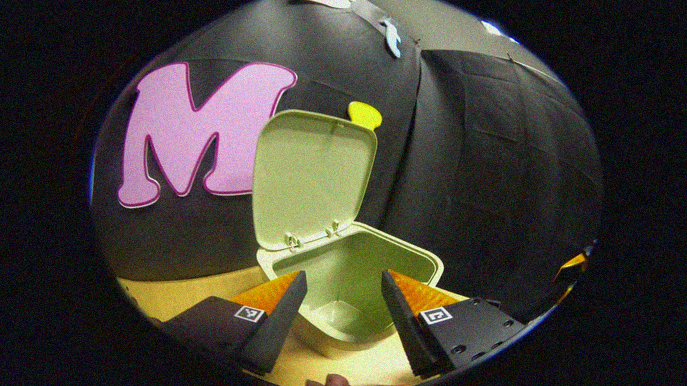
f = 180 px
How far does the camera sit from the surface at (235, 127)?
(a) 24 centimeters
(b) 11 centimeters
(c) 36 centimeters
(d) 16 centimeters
a
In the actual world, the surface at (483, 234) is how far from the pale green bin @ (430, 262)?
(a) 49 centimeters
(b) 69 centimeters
b
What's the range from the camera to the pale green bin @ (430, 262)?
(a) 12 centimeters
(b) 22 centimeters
b
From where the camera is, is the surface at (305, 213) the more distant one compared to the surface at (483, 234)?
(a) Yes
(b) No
b
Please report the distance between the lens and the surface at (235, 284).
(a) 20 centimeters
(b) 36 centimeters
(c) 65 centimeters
b
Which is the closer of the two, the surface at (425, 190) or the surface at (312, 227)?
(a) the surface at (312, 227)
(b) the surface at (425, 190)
a
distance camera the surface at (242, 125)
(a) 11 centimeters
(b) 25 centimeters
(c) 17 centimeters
b
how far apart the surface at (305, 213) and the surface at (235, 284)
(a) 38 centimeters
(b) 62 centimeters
a
